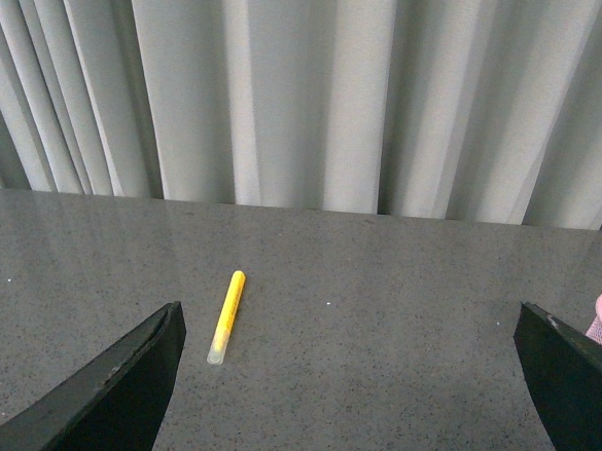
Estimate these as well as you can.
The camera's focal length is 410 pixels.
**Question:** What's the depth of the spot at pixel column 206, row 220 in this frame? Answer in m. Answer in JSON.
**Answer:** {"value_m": 0.643}

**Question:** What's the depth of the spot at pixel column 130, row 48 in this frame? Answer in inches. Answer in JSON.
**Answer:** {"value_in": 23.7}

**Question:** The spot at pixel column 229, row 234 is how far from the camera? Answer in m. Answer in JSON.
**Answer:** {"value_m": 0.609}

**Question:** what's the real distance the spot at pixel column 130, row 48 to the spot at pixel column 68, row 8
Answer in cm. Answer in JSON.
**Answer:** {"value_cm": 9.0}

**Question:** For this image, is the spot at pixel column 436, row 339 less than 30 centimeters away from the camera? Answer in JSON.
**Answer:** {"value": false}

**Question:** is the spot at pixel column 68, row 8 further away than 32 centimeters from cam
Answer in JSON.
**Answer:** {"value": true}

